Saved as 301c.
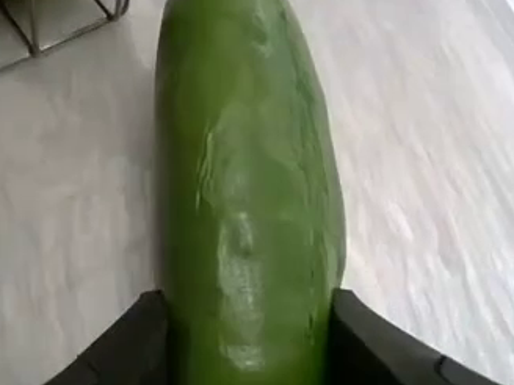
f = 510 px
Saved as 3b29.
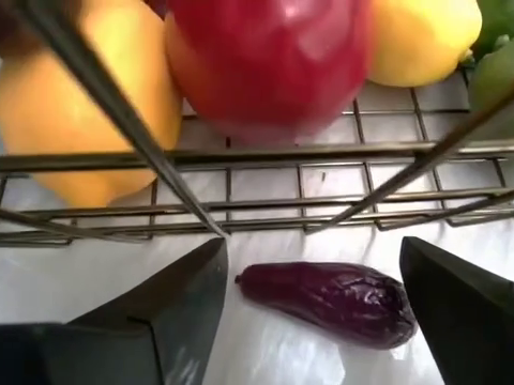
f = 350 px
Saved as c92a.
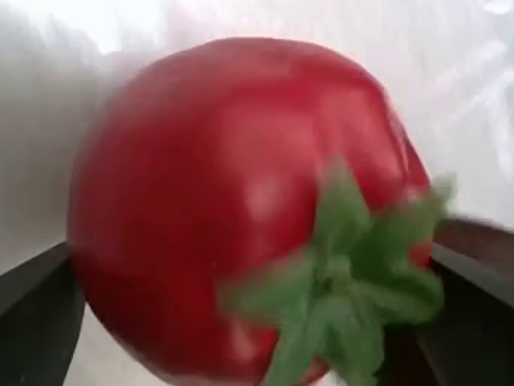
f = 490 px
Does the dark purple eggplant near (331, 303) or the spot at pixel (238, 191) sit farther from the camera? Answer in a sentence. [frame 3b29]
The spot at pixel (238, 191) is more distant.
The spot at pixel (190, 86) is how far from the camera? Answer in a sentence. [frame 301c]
The camera is 10.9 centimeters from the spot at pixel (190, 86).
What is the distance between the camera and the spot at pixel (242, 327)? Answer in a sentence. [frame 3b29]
It's roughly 12.3 centimeters from the lens.
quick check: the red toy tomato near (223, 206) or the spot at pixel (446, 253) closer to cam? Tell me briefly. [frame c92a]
The red toy tomato near (223, 206), it seems.
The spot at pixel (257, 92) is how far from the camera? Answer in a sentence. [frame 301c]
It's about 10.9 centimeters away.
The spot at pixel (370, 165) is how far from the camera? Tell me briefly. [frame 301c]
Close to 16.9 centimeters.
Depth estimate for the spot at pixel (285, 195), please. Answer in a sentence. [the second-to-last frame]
The depth is 14.4 centimeters.
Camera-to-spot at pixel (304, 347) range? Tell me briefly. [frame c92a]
Close to 7.9 centimeters.
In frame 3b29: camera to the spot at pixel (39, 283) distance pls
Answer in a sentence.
I'd say 12.7 centimeters.
